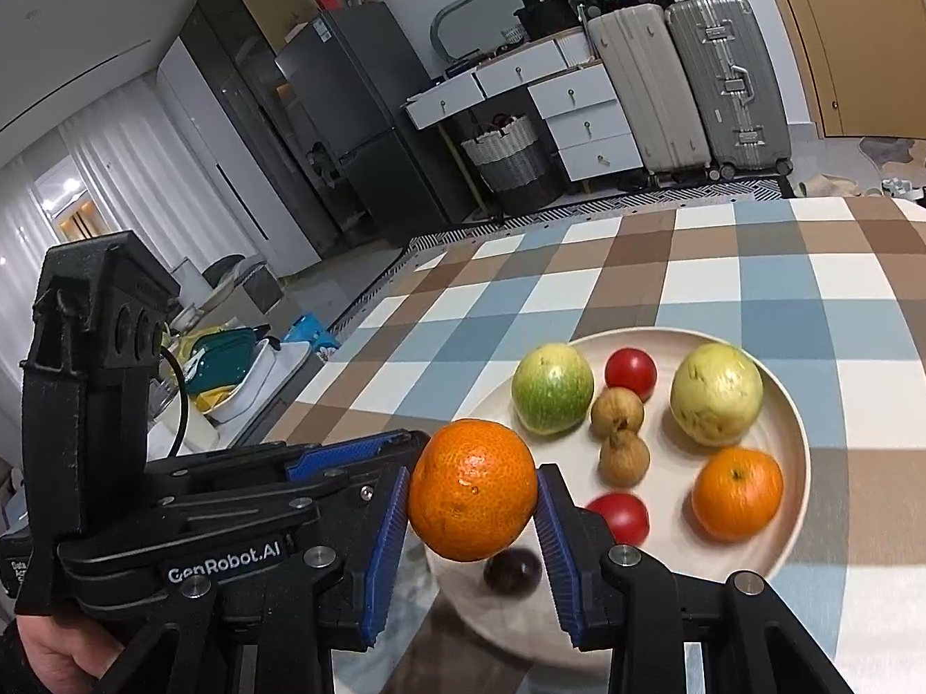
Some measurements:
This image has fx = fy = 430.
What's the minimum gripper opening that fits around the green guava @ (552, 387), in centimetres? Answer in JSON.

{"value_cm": 4.9}

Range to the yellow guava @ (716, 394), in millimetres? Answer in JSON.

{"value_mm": 165}

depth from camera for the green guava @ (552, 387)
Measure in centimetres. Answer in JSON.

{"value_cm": 22.5}

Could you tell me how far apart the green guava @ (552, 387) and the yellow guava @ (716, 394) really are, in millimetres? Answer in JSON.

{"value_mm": 88}

